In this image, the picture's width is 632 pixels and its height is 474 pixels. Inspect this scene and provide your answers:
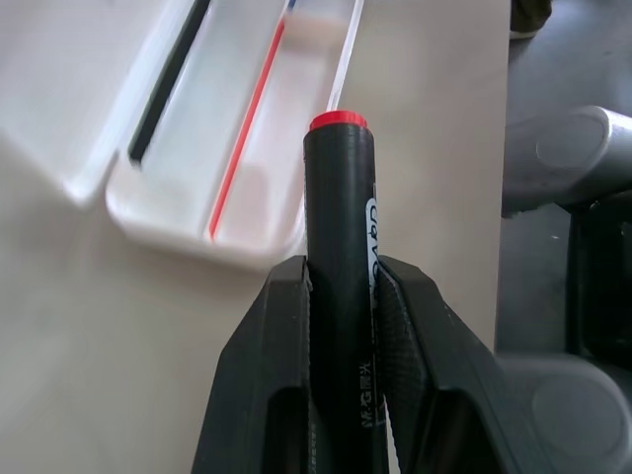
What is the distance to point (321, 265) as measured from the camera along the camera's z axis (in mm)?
90

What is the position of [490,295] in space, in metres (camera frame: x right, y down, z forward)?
(0.073, 0.024, 0.162)

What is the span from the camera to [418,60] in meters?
0.199

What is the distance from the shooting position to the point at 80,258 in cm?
16.6

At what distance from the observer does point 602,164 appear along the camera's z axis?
13.72 inches

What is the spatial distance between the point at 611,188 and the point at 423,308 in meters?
0.398

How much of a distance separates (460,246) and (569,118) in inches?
11.98

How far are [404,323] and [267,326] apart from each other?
0.079 feet

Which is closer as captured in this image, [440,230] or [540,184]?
[440,230]

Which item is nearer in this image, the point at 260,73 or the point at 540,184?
the point at 260,73

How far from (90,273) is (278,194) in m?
0.087

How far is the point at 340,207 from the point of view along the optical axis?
93mm

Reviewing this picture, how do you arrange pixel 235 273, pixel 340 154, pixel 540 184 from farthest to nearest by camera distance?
pixel 540 184, pixel 235 273, pixel 340 154

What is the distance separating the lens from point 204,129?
0.188 meters

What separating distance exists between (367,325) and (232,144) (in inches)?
5.03

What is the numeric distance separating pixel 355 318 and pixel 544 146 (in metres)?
0.382

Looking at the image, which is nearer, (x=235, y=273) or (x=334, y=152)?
(x=334, y=152)

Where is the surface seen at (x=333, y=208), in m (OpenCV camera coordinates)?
(0.004, -0.007, 0.093)

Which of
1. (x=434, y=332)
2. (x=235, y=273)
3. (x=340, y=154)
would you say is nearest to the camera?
(x=434, y=332)

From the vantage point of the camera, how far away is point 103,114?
187 millimetres

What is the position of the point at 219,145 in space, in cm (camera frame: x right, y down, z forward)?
(-4.6, -4.4, 18.5)

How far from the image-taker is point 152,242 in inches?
6.63

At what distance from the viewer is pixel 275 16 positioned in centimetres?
20.8
